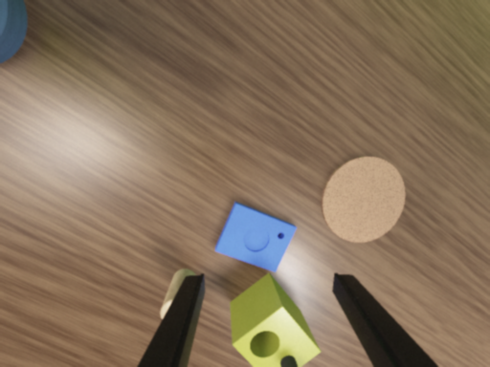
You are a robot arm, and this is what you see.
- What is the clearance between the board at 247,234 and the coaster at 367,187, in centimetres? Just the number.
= 3.4
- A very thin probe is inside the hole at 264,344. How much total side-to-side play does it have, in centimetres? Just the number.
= 2.8
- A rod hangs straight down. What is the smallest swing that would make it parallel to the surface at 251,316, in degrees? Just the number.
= 0
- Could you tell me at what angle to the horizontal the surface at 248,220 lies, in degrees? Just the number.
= 0
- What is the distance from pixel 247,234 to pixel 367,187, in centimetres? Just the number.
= 14.2
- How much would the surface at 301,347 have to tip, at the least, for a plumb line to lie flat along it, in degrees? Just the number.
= 90
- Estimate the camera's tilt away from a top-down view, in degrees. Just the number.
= 11
